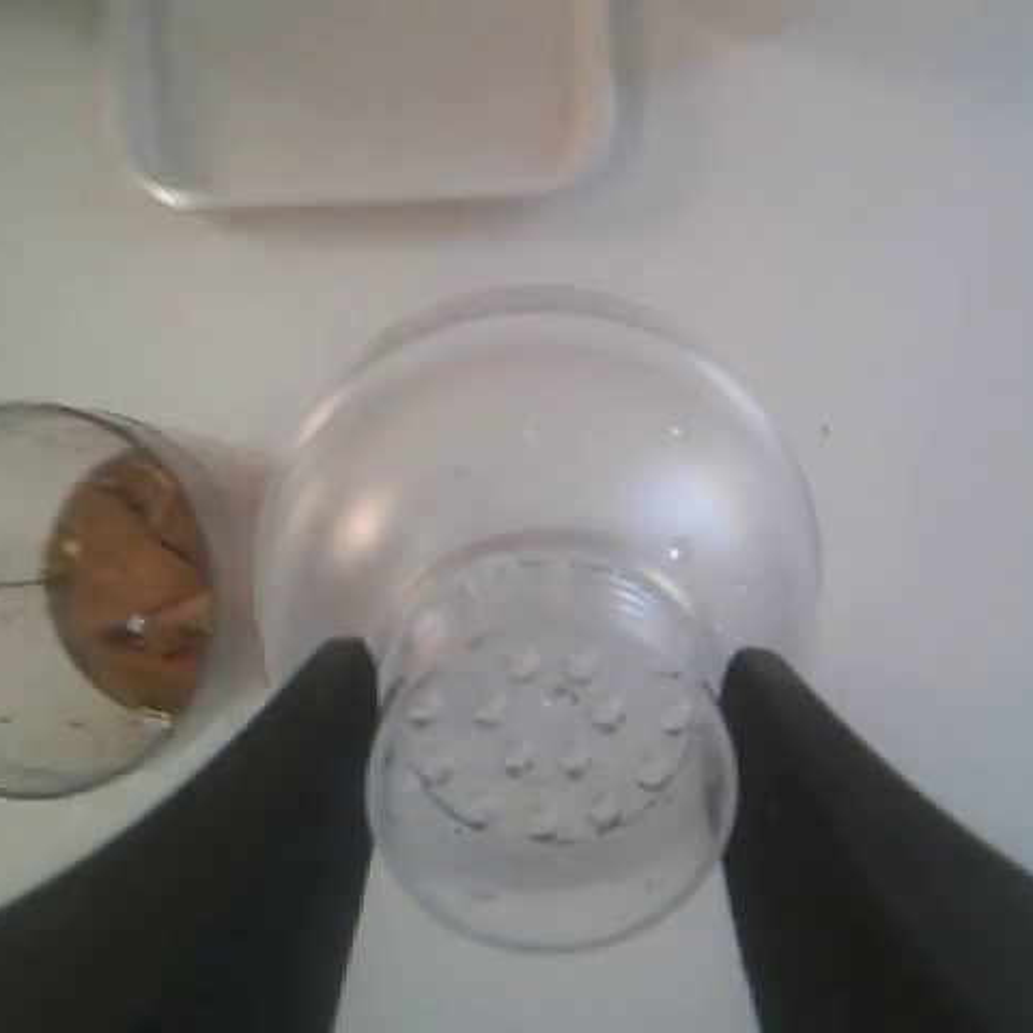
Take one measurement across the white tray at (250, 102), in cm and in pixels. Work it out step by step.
Actual span ≈ 17.8 cm
Edge pixels: (115, 104), (612, 104)
Span in the image = 612 − 115 = 497 px
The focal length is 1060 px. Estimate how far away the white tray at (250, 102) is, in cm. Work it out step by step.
Depth = focal length × actual span / span in the image = 1060 × 17.8 / 497 = 38.0 cm
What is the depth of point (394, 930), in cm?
36.2
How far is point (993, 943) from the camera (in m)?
0.066
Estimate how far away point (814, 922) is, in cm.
9.0
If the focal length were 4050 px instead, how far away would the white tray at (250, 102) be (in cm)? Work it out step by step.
Depth = focal length × actual span / span in the image = 4050 × 17.8 / 497 = 145.1 cm
